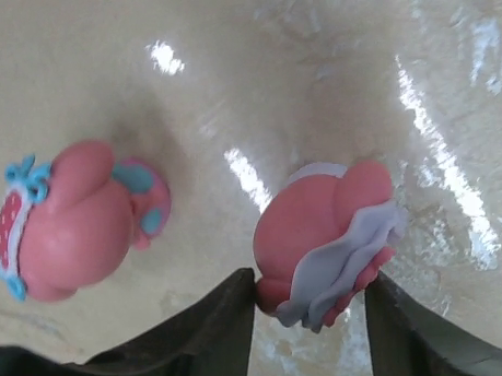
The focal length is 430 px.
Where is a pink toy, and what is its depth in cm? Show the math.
Location: (74, 213)
Endpoints: (48, 163), (106, 275)
Span in the image = √((106 − 48)² + (275 − 163)²) = 126 px
Physical span ≈ 4.0 cm
Distance from the camera = focal length × physical span ÷ span in the image = 430 × 4.0 ÷ 126 = 13.7 cm
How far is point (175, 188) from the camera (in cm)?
17.5
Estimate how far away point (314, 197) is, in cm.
13.1
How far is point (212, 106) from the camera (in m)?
0.163
